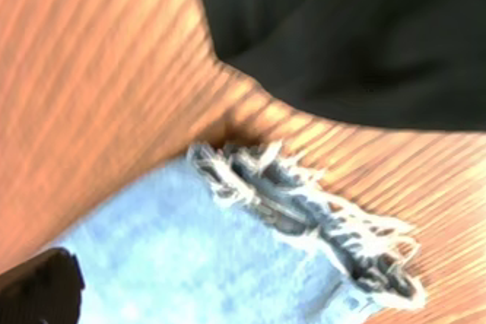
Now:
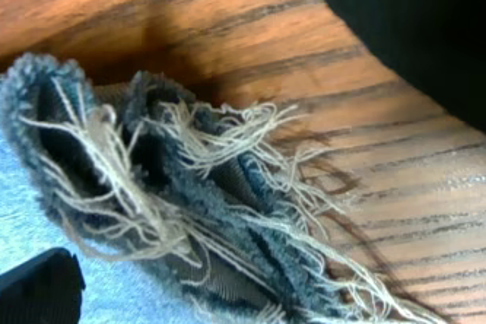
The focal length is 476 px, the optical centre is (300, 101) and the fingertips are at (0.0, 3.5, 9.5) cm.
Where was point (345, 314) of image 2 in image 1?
[346, 227]
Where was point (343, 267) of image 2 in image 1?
[337, 205]
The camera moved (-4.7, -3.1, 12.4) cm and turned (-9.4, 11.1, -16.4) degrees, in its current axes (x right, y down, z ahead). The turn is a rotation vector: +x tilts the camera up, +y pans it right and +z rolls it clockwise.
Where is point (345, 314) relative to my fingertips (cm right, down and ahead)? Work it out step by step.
Same point in image 1: (346, 227)
Lens distortion: small
Without the rotation = (346, 227) rotated by (9.4, -11.1, 16.4) degrees = (229, 142)
Parallax in y = 142 − 314 = -172 px
Pixels from centre = 142 − 101 = 41 px
Depth = (focal length × move down − pixels from centre × move ahead) / parallax = (476 × (-3.1) − 41 × 12.4) / (-172) = (-1475.6 − 508.4) / (-172) = -1984 / (-172) = 11.5 cm
Right of the camera = (x − centre x) × depth / focal length = (345 − 300) × 11.5 / 476 = 1.1 cm
Down from the camera = (y − centre y) × depth / focal length = (314 − 101) × 11.5 / 476 = 5.1 cm
From the fingertips = (right, down, depth) − fingertips = (1.1, 5.1, 11.5) − (0.0, 3.5, 9.5) = (1.1, 1.6, 2.0) cm
Between the fingers? no
